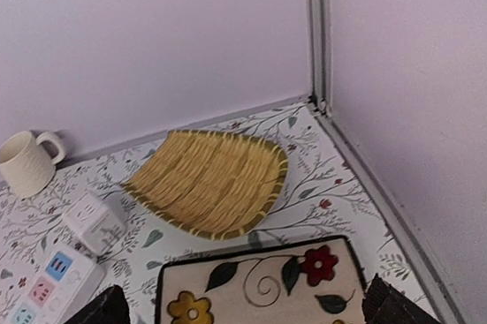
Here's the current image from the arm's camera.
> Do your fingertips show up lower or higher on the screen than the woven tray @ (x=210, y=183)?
In the photo, the fingertips appear lower than the woven tray @ (x=210, y=183).
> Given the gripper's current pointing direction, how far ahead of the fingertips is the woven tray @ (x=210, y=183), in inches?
11.3in or so.
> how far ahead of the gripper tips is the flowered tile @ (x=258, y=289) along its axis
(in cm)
13.4cm ahead.
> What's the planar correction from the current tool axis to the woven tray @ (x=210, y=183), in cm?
In the end effector's frame, pointing the fingers straight at the woven tray @ (x=210, y=183) calls for a shift of 4.3cm to the left and 12.6cm down.
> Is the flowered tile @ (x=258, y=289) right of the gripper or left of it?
Right for the flowered tile @ (x=258, y=289).
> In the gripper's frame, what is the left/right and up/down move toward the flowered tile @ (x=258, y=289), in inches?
It's 0.6in to the right and 6.3in down in the gripper's frame.
